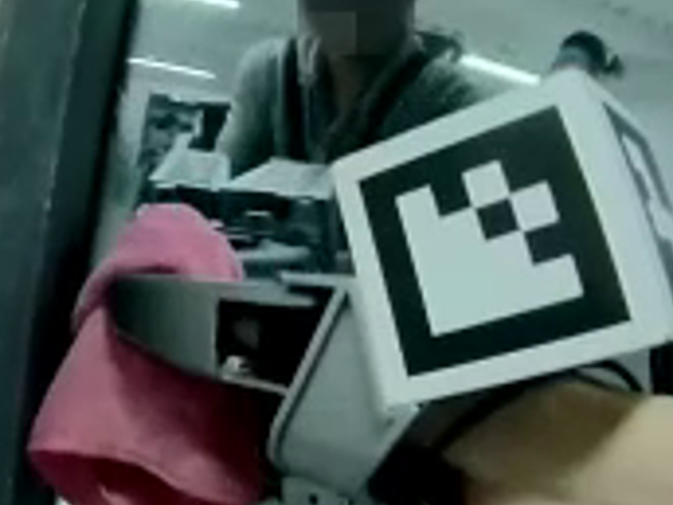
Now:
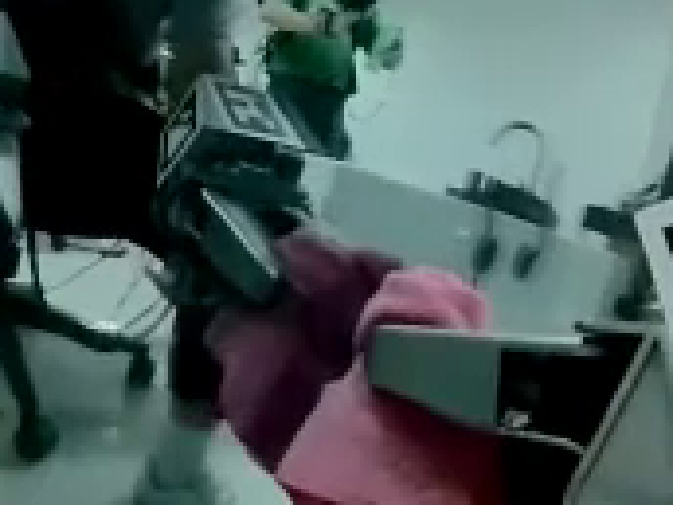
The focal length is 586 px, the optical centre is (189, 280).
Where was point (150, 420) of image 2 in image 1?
out of view
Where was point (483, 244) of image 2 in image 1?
out of view
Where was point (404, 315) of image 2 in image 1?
moved
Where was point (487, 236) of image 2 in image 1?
out of view
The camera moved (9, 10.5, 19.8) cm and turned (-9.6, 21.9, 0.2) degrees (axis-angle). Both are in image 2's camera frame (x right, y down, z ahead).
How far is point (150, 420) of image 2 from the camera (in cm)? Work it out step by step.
Same point in image 1: out of view, so can't triangulate
Estimated depth ≈ 108.9 cm
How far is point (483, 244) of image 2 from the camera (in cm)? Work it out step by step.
Same point in image 1: out of view, so can't triangulate
Estimated depth ≈ 138.4 cm
